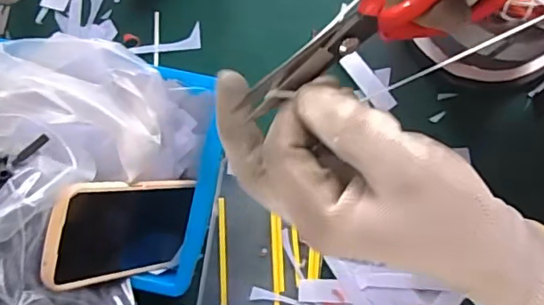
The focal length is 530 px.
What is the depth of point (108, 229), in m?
0.446
